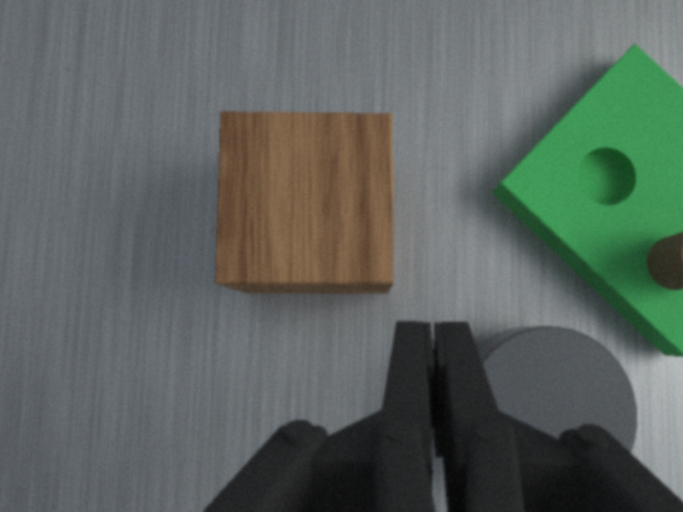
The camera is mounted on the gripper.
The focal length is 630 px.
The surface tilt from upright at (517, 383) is 90°.
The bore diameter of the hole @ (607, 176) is 20 mm.
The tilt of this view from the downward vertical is 7°.
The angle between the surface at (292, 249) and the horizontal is 0°.
